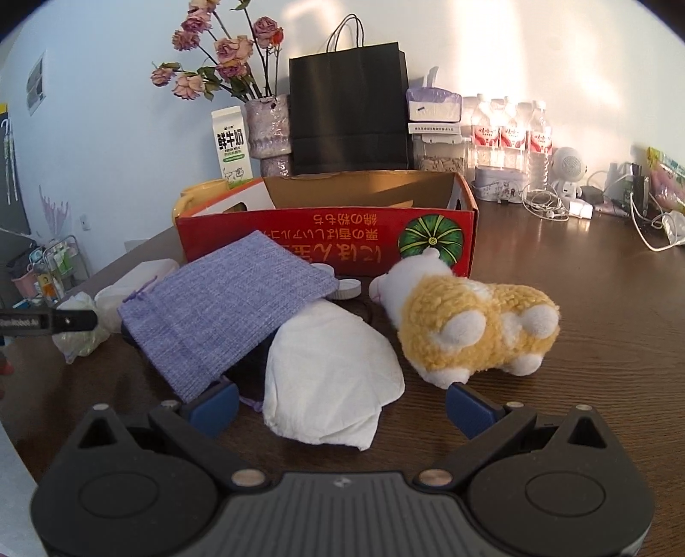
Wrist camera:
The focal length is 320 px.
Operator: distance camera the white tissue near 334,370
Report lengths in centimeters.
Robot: I'd say 18 cm.
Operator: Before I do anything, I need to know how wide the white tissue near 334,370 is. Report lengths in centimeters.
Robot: Just about 7 cm.
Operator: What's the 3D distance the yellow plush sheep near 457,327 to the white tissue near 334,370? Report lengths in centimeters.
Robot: Roughly 7 cm in a straight line.
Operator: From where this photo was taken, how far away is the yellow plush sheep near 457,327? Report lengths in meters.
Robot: The camera is 0.15 m from the yellow plush sheep near 457,327.
